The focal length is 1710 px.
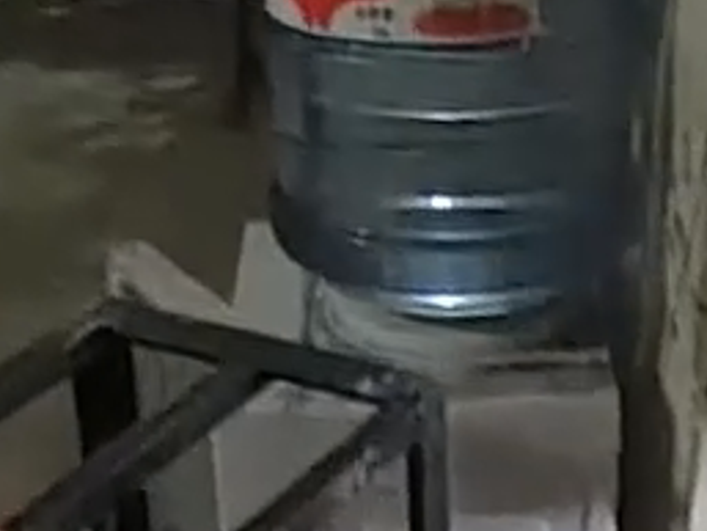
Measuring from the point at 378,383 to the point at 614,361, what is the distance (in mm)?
333

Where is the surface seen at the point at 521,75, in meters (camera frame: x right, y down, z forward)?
(0.105, -0.119, 1.067)

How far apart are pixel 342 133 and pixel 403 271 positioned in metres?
0.107

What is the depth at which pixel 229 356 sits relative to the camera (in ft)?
3.018

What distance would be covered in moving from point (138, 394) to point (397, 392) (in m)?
0.188

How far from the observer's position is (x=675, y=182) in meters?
1.087

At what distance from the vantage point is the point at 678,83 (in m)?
1.052

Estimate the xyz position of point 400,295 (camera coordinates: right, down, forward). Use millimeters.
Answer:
(31, 20, 1136)

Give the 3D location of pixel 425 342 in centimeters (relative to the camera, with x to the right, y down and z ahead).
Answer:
(4.9, 5.3, 118.2)

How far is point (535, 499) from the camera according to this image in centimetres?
113.8

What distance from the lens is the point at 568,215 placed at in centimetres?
110.3

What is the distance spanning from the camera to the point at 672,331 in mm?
1128

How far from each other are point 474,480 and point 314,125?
256mm

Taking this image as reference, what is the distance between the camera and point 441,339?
3.894 feet

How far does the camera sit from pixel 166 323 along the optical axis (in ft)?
3.115

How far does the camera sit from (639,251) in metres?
1.143
